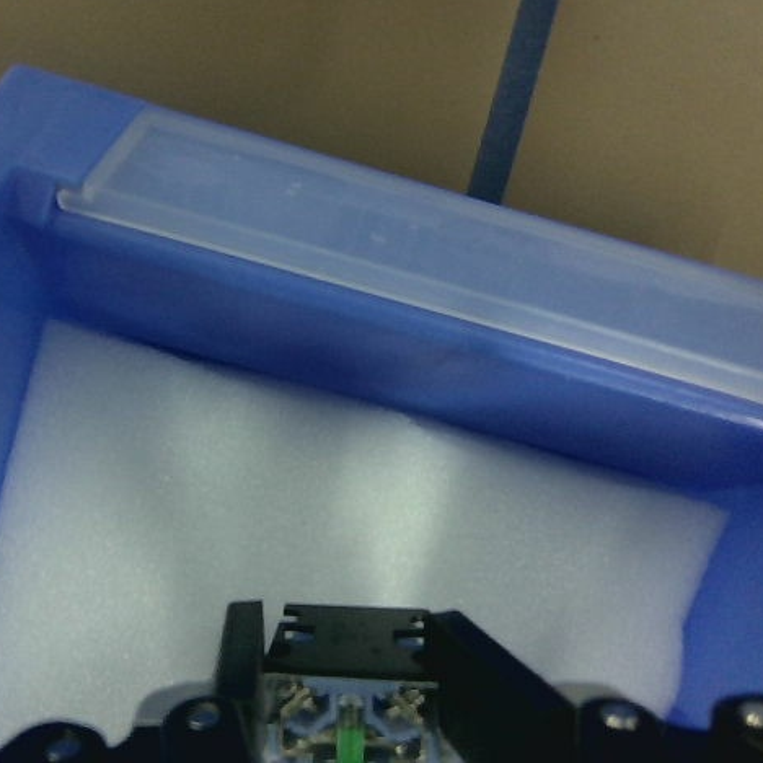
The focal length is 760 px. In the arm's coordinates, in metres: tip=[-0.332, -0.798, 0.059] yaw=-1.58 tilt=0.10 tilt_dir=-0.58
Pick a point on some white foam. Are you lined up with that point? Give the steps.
White foam: pixel (176, 486)
Spot straight below the gripper: (349, 646)
Error right in the image ≈ -0.038 m
Error up in the image ≈ 0.032 m
Image right, in the arm's axes = (cos(yaw), sin(yaw)) = (cos(-1.58), sin(-1.58)) = (-0.009, -1.000)
Image up, in the arm's axes = (-sin(yaw), cos(yaw)) = (1.000, -0.009)
Move = error right * image right + error up * image up = -0.038 * (-0.009, -1.000) + 0.032 * (1.000, -0.009) = (0.032, 0.038) m
Target = tip + move = (-0.332, -0.798) + (0.032, 0.038) = (-0.300, -0.760) m
Distance to move = sqrt(0.032^2 + 0.038^2) = 0.050 m
Lined up (within 0.02 m)? 0.050 >= 0.02, so no
